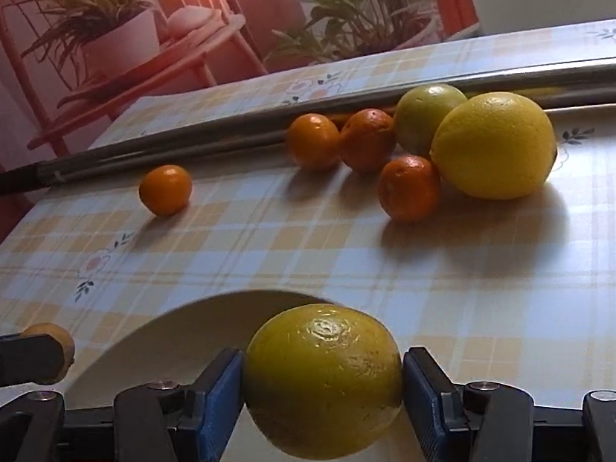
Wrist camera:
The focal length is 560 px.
### Tell me the distance between the camera and the lemon at (322, 380). No need to be exact.
126 mm

### Distance of the orange at (409, 182) from the lens? No need to be exact.
282 mm

### Can I get the width of the orange at (409, 182)? No need to be exact.
33 mm

